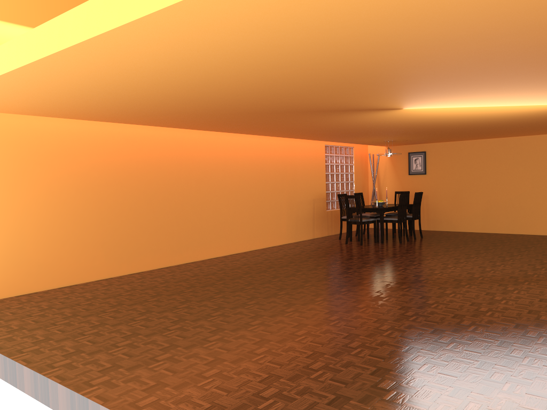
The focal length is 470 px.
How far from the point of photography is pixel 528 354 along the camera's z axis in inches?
108

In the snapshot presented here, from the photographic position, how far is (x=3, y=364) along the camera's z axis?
9.82 ft

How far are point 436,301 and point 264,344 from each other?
1692 millimetres

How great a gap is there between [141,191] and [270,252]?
2183mm

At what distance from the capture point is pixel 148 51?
2.38 meters

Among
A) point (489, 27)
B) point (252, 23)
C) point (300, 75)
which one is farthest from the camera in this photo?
point (300, 75)

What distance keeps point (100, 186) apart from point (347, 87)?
10.4 feet

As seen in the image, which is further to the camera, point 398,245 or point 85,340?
point 398,245

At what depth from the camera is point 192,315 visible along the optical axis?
12.3 feet

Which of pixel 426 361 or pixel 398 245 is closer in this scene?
pixel 426 361

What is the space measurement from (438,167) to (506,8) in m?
7.62

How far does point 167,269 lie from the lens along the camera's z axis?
5841mm

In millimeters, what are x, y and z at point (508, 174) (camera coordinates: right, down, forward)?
(4174, -545, 8403)

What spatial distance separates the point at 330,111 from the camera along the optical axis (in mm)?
4611

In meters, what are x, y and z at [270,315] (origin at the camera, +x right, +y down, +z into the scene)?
(-0.03, 0.86, 3.71)

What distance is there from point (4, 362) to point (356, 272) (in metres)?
3.53

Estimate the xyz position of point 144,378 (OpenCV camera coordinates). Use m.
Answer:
(-0.70, 0.94, 2.56)

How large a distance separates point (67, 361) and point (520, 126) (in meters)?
6.34

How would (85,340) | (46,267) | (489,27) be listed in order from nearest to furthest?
(489,27)
(85,340)
(46,267)

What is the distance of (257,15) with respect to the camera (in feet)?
6.28

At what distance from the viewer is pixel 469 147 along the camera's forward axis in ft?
28.9

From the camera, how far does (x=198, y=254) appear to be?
6.46m

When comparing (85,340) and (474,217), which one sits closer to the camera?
(85,340)
